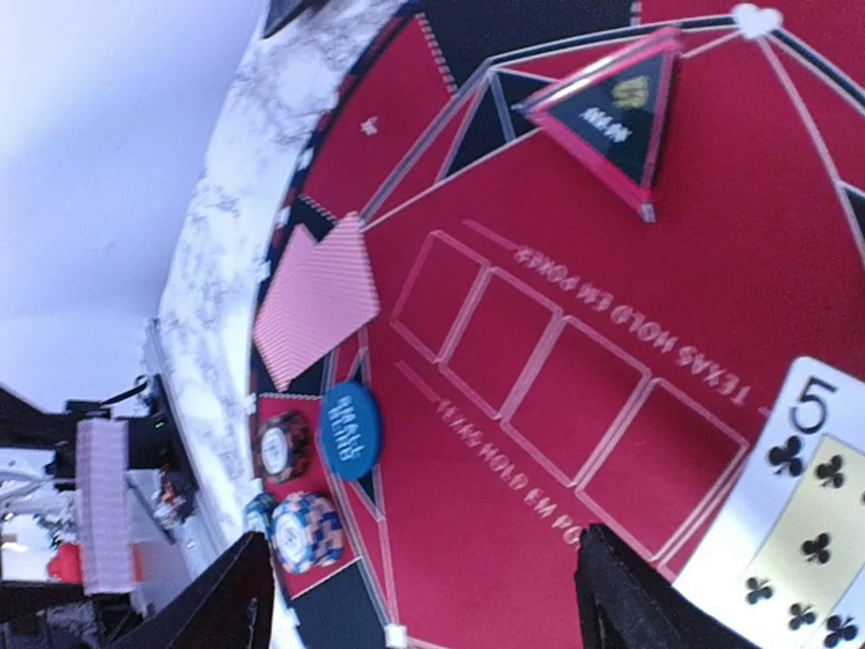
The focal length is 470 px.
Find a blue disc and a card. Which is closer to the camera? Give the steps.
Blue disc: at (349, 413), depth ≈ 22.3 cm
Card: at (779, 560), depth ≈ 9.0 cm
Compare the depths: 9.0 < 22.3
Closer to the camera: card
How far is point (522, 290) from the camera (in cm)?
16.4
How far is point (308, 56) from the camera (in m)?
0.324
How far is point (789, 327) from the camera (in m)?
0.098
